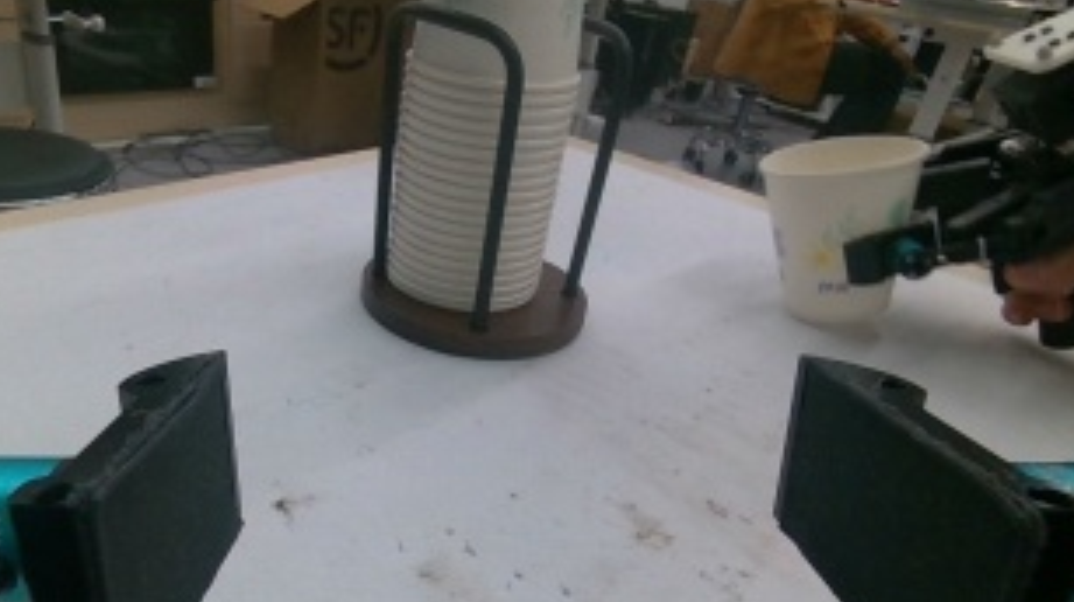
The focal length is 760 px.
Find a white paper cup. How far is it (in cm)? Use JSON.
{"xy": [841, 180], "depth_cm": 36.5}
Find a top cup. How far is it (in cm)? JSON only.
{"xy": [516, 12], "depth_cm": 27.4}
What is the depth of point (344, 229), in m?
0.435
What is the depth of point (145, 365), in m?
0.290
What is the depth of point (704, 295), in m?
0.424
